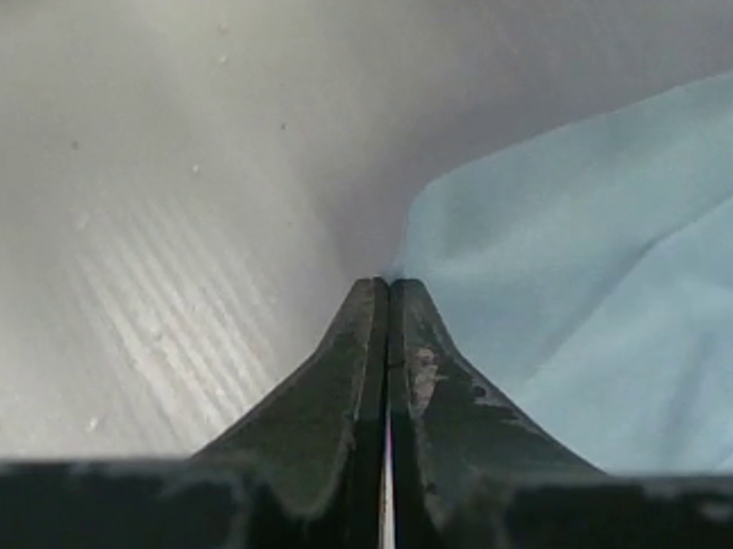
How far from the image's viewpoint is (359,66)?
0.181 meters

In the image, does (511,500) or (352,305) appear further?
(352,305)

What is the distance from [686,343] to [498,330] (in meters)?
0.041

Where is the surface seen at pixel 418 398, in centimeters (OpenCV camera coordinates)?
(0.6, 1.3, 9.4)

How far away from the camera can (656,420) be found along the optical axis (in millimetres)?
192

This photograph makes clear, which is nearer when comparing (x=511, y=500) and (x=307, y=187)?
(x=511, y=500)

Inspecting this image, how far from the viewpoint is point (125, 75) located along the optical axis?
0.590 ft

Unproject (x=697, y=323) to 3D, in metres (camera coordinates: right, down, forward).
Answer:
(0.071, 0.010, 0.189)

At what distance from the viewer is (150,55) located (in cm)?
18.0

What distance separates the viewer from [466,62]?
7.12 inches

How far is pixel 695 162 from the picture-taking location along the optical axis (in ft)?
0.608

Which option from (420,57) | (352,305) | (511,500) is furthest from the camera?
(420,57)

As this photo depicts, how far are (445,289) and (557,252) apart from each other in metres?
0.025

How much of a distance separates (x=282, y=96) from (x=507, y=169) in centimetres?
4.9

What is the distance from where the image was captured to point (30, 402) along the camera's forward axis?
0.187 meters

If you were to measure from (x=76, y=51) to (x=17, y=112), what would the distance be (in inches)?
0.68

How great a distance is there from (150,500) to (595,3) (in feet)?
0.553

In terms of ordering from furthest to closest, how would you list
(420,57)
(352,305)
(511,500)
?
(420,57) → (352,305) → (511,500)

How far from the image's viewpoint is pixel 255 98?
7.12 inches

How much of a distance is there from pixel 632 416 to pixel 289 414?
0.121 m

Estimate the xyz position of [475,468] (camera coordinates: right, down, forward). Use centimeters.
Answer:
(0.9, 1.6, 7.6)

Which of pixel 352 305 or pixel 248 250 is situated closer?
pixel 352 305

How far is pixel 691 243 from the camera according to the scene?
0.614 ft
